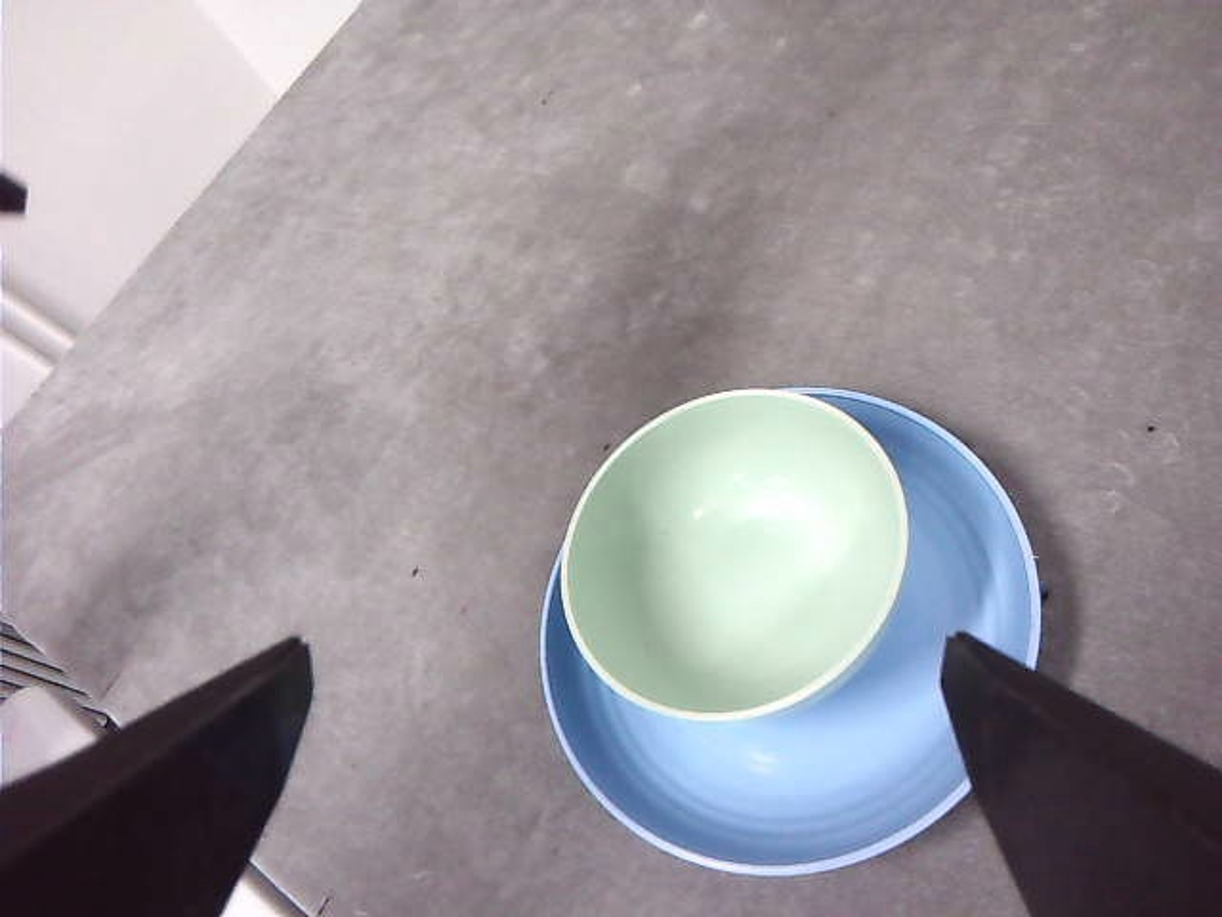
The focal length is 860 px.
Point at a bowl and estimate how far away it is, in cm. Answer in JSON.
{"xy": [736, 549], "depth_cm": 37.9}
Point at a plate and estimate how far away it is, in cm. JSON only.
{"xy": [808, 788], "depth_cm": 31.9}
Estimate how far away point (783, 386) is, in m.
0.418
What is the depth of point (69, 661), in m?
0.527
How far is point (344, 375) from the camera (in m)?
0.560
